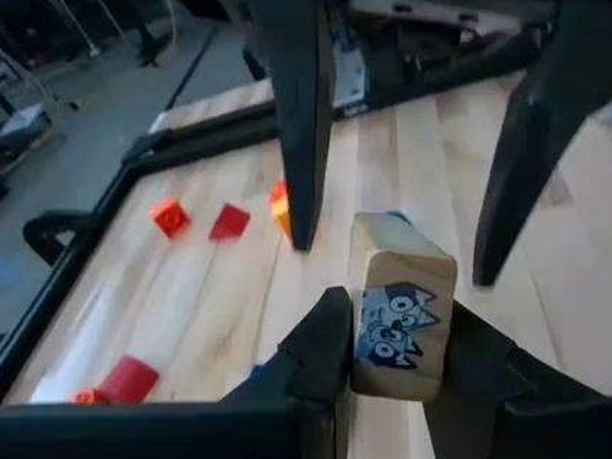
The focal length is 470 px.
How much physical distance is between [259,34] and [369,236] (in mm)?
74

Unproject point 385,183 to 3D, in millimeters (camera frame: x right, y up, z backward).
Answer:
(75, 43, -437)

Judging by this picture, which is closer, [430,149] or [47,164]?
[430,149]

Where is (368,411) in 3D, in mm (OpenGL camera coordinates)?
(38, -110, -281)

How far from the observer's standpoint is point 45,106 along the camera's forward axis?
484.0 centimetres

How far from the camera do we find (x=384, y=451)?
26.1 cm

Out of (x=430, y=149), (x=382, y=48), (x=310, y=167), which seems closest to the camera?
(x=310, y=167)

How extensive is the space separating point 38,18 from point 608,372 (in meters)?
6.027

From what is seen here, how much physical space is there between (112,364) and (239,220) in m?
0.171

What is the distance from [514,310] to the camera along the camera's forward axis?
0.954ft

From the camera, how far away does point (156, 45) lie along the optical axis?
5038 millimetres

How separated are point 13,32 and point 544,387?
6049 mm

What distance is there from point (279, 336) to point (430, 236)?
0.140 meters

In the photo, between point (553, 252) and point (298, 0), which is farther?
point (553, 252)

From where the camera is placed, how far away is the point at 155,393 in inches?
14.15

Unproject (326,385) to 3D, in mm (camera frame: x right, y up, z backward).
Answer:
(3, -21, -63)

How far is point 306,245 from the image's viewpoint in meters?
0.136

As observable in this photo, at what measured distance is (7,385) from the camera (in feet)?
1.417

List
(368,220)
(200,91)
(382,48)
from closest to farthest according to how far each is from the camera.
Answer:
(368,220), (382,48), (200,91)

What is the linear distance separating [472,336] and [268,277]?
335 mm

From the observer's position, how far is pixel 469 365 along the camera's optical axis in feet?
0.222

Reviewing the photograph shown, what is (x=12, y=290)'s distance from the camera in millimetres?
2498
